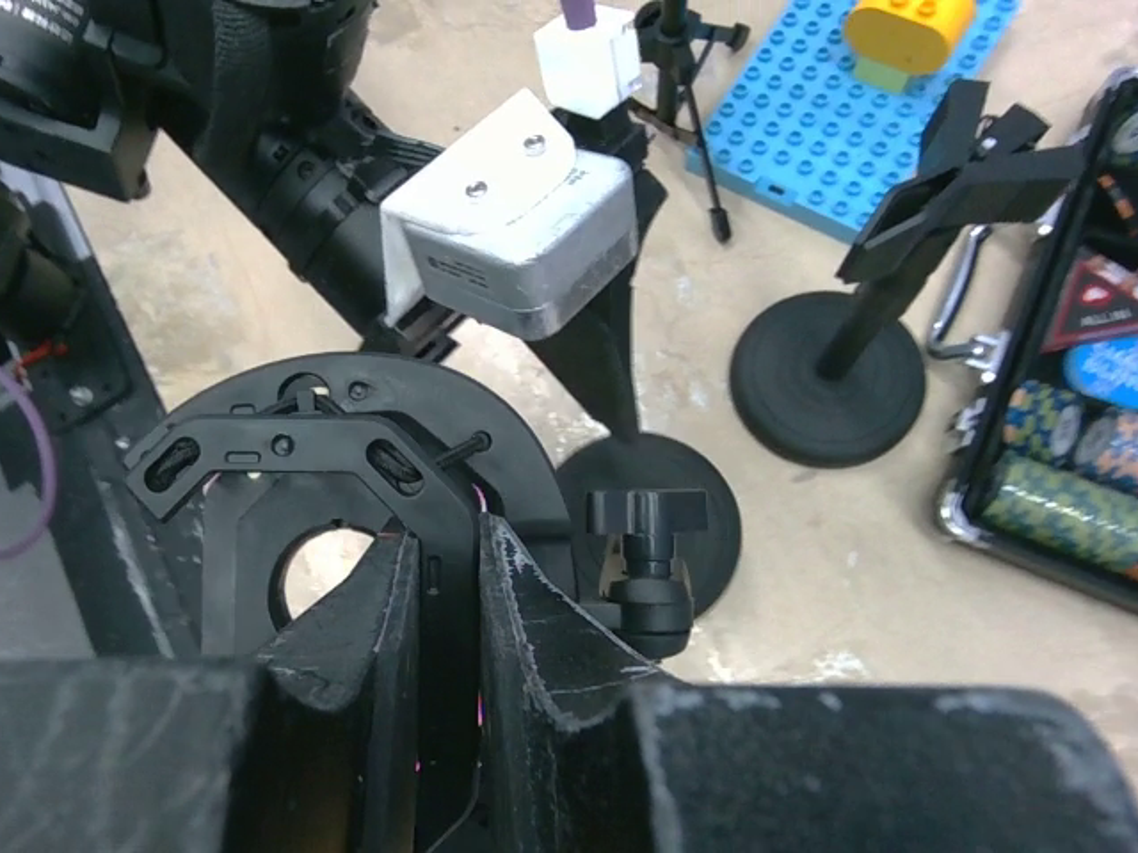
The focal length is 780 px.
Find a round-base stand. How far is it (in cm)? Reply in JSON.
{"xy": [827, 422], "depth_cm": 44.6}
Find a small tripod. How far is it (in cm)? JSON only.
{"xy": [660, 48], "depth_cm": 44.8}
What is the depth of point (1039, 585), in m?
0.41
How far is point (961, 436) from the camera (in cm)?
41.3
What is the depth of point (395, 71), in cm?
59.9
